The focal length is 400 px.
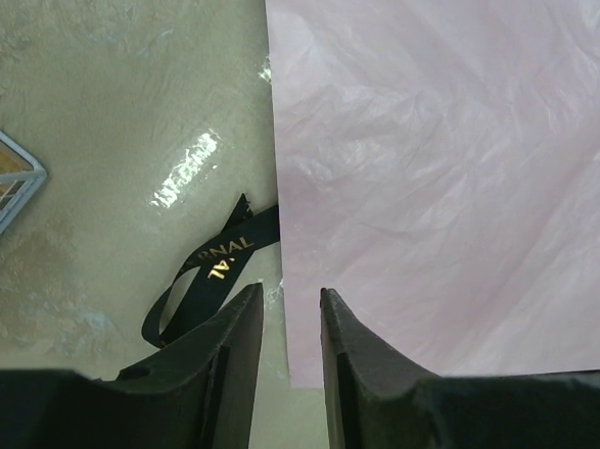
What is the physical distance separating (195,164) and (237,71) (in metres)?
0.06

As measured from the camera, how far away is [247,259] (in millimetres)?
264

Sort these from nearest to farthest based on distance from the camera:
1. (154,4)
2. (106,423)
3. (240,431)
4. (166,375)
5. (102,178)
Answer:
1. (106,423)
2. (166,375)
3. (240,431)
4. (154,4)
5. (102,178)

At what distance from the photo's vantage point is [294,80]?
218 millimetres

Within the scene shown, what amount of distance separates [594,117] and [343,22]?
6.78 inches

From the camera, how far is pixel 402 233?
25.2 cm

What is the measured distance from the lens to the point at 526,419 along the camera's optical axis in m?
0.03

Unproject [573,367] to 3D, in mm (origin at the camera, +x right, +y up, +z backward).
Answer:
(211, -110, -295)

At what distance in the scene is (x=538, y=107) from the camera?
0.797 ft

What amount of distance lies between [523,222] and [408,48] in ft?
0.45

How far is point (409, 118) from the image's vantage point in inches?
9.13

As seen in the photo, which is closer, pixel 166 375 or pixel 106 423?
pixel 106 423

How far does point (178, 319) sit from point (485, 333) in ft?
0.71

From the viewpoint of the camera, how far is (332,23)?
0.22m

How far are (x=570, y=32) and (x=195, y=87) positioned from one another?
0.749ft

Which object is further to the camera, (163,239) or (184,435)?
(163,239)

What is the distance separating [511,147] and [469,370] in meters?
0.16

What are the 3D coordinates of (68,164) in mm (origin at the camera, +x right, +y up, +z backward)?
(-140, 36, -245)

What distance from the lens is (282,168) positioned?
0.23 meters

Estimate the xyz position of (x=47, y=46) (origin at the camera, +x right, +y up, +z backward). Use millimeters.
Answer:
(-143, 101, -229)

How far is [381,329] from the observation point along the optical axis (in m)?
0.27

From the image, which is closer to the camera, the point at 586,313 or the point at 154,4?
the point at 154,4

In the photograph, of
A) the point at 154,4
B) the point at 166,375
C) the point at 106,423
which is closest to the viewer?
the point at 106,423
